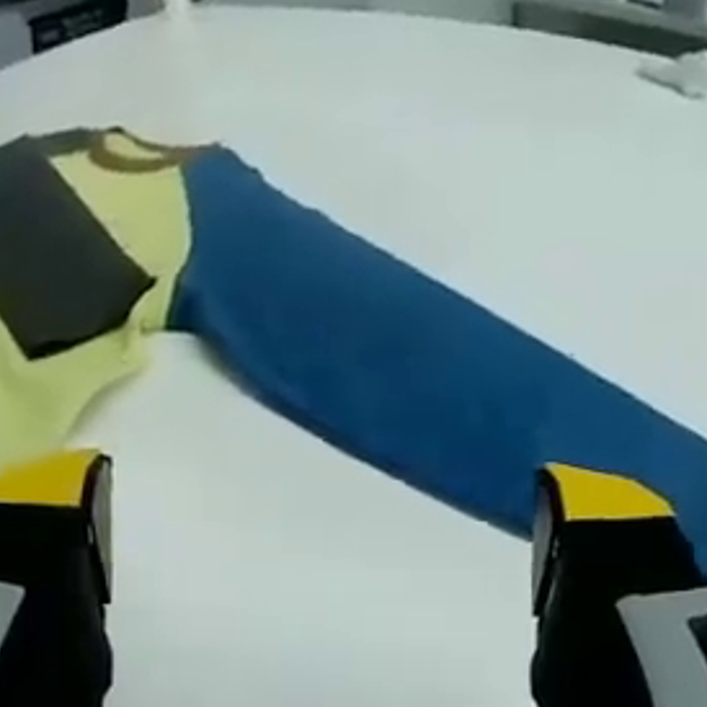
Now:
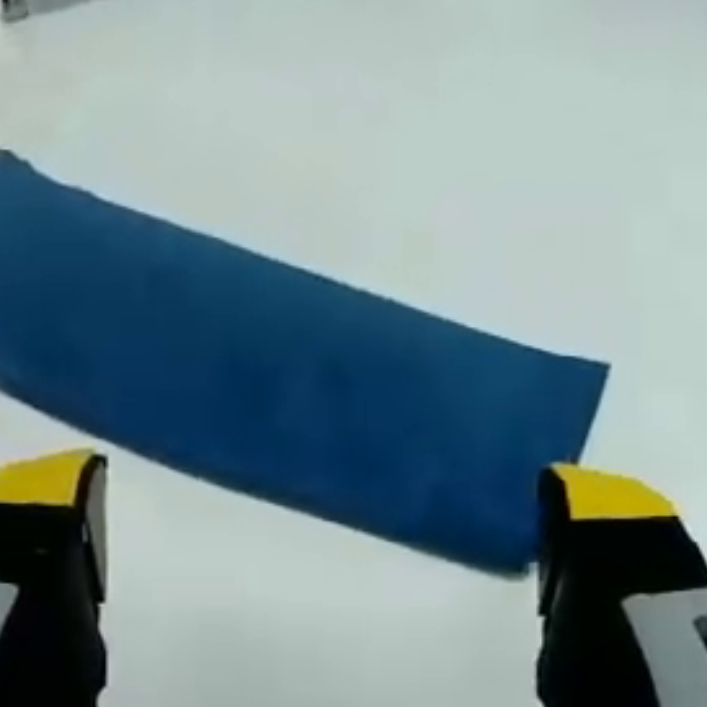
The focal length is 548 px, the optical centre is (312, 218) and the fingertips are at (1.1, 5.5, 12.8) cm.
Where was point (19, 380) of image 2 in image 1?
[283, 395]
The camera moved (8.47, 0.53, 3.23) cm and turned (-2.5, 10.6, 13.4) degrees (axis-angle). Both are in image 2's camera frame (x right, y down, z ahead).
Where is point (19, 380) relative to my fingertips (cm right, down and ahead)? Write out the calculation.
Same point in image 1: (283, 395)
Lens distortion: too large to triangulate
Depth by eye ≈ 20.5 cm
Right of the camera ≈ -12.7 cm
Down from the camera ≈ 7.0 cm
Offset = (right, down, depth) - fingertips = (-12.7, 7.0, 20.5) - (1.1, 5.5, 12.8) = (-13.8, 1.5, 7.7) cm
Between the fingers? no
